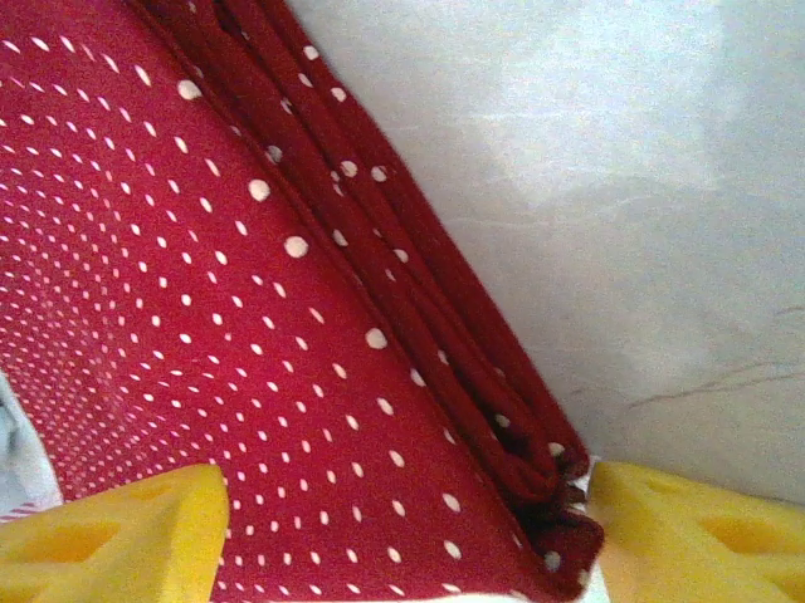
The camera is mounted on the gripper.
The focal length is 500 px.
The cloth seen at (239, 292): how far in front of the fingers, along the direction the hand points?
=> 4.3 centimeters
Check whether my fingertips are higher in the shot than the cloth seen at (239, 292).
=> no
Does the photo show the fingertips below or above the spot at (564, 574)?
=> above
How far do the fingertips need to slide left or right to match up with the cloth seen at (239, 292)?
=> 4.0 centimeters left
